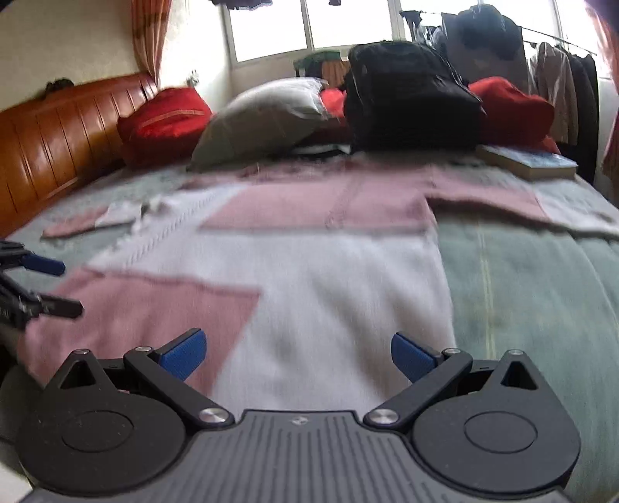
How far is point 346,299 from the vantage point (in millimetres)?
211

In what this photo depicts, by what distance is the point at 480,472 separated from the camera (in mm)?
35

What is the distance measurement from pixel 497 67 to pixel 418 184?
1.685 meters

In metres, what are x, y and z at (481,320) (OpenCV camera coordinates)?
(0.133, 0.040, 0.179)

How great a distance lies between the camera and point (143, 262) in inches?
12.01

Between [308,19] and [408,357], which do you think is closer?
[408,357]

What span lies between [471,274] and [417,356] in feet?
0.513

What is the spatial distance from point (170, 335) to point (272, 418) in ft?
0.570

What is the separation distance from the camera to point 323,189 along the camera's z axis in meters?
0.417

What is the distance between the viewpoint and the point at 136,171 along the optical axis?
998mm

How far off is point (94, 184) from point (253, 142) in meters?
0.882

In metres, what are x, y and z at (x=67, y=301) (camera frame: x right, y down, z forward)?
(-0.193, 0.030, 0.179)

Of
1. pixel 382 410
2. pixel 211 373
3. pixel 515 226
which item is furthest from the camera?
pixel 515 226

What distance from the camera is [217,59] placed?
208.2cm

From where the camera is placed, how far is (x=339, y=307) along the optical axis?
20.7 cm

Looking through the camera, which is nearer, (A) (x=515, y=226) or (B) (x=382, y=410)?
(B) (x=382, y=410)

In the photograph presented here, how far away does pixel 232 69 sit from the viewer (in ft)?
7.446

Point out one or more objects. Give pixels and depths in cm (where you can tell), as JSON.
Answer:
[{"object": "window", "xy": [348, 23]}, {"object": "wooden headboard", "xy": [58, 135]}, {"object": "black backpack", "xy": [406, 96], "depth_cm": 51.5}, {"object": "grey pillow", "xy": [263, 115], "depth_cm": 72.4}, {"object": "book", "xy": [530, 160], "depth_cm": 45.8}]
